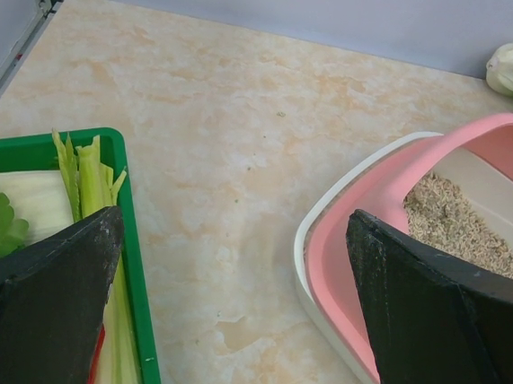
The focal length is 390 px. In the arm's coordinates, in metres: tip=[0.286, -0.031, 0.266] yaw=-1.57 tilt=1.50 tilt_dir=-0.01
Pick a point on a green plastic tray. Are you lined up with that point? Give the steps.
Green plastic tray: at (16, 154)
Where the gripper would land if it went straight down: (188, 351)
Error right in the picture ≈ -0.181 m
Error up in the picture ≈ 0.159 m
Picture right, in the arm's axes = (cos(yaw), sin(yaw)) = (cos(-1.57), sin(-1.57)) = (0.001, -1.000)
Picture up, in the arm's axes = (-sin(yaw), cos(yaw)) = (1.000, 0.001)
Move = error right × picture right + error up × picture up = -0.181 × (0.001, -1.000) + 0.159 × (1.000, 0.001) = (0.159, 0.181) m
Target = tip + move = (0.286, -0.031) + (0.159, 0.181) = (0.445, 0.150) m
Length of the move = √(0.159² + 0.181²) = 0.241 m
Lined up (within 0.02 m)? 0.241 ≥ 0.02, so no
